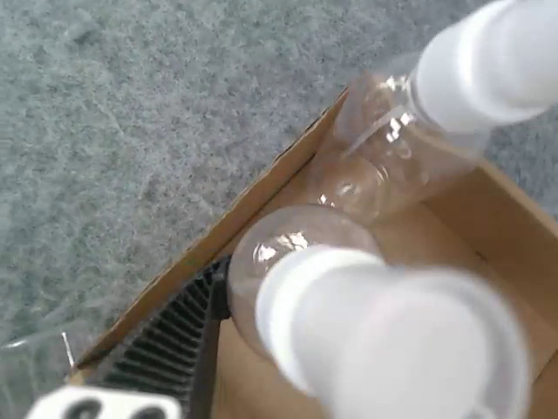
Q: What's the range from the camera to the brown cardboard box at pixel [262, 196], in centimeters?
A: 17.8 centimeters
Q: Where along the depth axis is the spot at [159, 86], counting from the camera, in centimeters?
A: 20.7 centimeters
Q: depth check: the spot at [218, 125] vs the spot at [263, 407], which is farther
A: the spot at [218, 125]
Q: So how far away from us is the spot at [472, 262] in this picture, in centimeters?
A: 20.2 centimeters
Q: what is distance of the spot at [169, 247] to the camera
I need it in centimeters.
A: 18.8 centimeters
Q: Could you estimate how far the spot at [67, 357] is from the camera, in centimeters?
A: 17.0 centimeters
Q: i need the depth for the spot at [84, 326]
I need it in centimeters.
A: 17.4 centimeters
